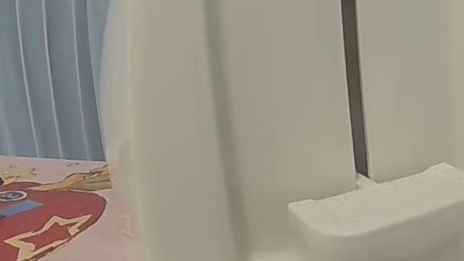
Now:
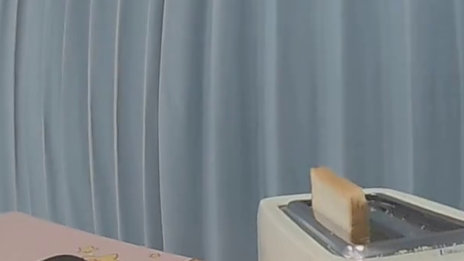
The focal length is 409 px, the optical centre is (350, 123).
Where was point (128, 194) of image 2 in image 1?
[69, 128]
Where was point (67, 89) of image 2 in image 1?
out of view
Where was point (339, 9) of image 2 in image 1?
out of view
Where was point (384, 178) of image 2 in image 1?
hidden
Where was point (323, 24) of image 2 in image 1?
out of view
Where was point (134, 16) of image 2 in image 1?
out of view
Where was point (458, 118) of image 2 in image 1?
hidden
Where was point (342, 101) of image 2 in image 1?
out of view
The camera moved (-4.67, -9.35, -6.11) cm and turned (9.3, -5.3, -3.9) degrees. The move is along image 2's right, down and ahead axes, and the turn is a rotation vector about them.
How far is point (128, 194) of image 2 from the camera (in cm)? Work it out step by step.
In image 1: (69, 128)
Lens distortion: too large to triangulate
Depth ≈ 136.1 cm
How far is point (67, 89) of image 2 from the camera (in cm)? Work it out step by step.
In image 1: out of view, so can't triangulate
Depth ≈ 153.3 cm
